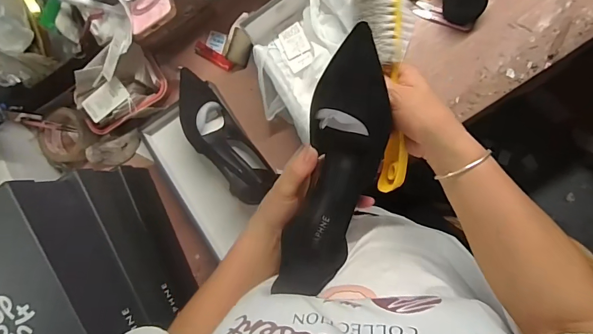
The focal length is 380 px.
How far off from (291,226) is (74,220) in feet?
1.038

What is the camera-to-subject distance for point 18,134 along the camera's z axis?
0.666m

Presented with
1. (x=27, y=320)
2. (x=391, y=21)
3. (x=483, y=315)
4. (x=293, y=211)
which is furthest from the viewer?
(x=27, y=320)

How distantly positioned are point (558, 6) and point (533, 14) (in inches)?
1.51

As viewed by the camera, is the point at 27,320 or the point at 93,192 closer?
the point at 27,320

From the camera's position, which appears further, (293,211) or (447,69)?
(447,69)

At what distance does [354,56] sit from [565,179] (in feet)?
3.986

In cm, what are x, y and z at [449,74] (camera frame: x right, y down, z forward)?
(26.3, -15.8, 64.6)

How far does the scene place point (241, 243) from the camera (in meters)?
0.422

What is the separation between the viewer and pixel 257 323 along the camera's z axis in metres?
0.288

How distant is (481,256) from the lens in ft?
1.225

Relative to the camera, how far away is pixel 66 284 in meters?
0.450

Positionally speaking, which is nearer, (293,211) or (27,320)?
(293,211)

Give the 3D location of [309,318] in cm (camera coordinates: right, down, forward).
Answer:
(1.0, 11.5, 28.6)

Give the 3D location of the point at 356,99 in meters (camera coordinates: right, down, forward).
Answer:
(0.055, -0.062, 0.349)

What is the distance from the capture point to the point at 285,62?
2.148 feet

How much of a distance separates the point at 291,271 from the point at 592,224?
4.177 ft

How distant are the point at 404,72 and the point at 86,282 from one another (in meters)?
0.455

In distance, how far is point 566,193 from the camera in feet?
4.006

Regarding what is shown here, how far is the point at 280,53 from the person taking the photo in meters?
0.661

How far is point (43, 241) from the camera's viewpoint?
1.492 ft

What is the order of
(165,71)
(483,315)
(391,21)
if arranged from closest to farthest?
(483,315) < (391,21) < (165,71)
